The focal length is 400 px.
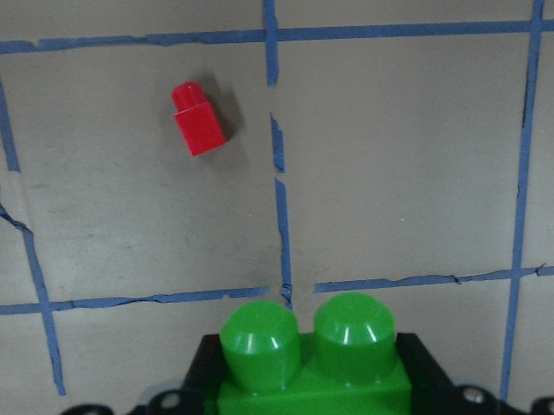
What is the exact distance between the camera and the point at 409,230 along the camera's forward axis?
398mm

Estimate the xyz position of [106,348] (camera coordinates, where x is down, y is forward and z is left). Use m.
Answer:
(0.144, 0.409, 0.176)

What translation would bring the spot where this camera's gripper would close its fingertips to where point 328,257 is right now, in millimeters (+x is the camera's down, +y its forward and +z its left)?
(-8, 239, -37)

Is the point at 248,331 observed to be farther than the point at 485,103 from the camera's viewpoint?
No

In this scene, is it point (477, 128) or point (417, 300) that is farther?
point (417, 300)

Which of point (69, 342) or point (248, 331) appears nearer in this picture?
point (248, 331)

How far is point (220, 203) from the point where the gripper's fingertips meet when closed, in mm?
237

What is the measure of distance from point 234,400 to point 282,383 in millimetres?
16

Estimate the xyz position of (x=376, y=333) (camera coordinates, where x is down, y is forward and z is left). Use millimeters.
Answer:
(39, 124, -30)

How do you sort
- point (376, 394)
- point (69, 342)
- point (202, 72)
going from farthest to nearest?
point (69, 342), point (202, 72), point (376, 394)

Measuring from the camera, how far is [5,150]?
0.355m

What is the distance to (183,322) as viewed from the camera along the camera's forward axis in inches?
16.02

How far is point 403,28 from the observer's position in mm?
350

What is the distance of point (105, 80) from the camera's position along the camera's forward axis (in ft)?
1.136

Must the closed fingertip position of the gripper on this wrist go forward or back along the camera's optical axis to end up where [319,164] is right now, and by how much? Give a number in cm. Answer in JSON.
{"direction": "forward", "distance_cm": 21.6}

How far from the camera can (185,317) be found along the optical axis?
40.6cm

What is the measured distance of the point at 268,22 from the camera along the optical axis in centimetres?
34.3

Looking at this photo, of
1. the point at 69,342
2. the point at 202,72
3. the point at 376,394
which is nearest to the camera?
the point at 376,394

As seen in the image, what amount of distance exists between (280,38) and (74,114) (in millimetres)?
190

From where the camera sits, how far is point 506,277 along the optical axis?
1.369 ft

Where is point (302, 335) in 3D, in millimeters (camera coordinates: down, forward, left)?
(46, 144, -8)

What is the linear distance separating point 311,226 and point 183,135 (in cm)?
14.7

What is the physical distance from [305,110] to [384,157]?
0.087 m

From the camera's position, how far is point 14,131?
13.84 inches

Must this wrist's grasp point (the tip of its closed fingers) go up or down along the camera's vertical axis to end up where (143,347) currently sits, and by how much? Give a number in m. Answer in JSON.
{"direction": "down", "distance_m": 0.085}

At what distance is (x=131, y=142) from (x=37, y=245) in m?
0.135

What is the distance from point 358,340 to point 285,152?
26.6 centimetres
